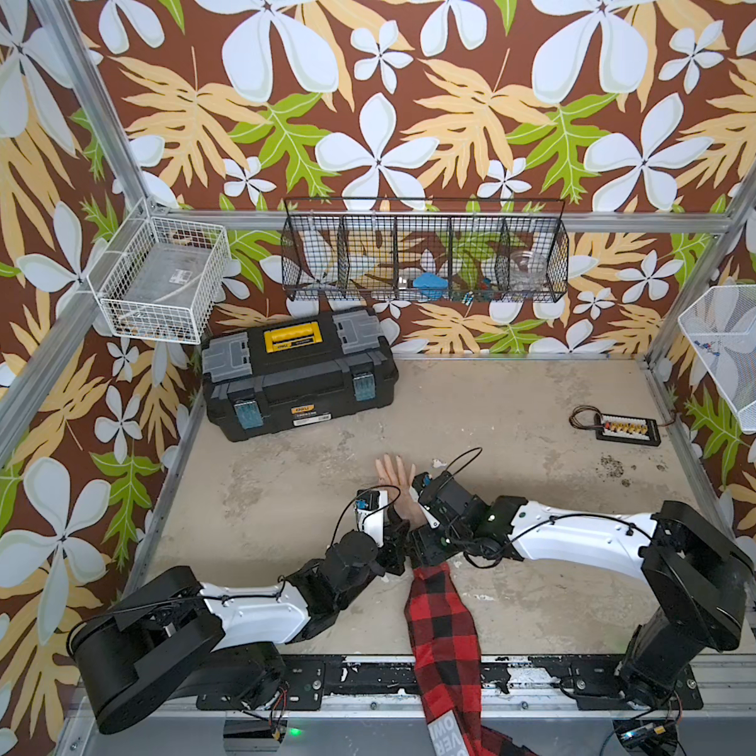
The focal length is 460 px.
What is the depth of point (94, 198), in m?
0.81
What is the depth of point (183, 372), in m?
1.12
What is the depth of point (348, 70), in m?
0.76
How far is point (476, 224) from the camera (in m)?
0.94
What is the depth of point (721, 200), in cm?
93.9
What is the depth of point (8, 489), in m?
0.62
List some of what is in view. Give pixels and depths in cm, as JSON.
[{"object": "black wire basket", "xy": [376, 250], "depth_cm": 99.5}, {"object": "black power strip with cable", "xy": [628, 429], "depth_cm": 107.0}, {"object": "blue item in black basket", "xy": [432, 286], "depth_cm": 95.8}]
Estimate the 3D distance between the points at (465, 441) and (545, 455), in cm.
18.2
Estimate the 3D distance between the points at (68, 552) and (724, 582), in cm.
90.5
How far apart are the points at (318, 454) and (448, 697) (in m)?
0.54
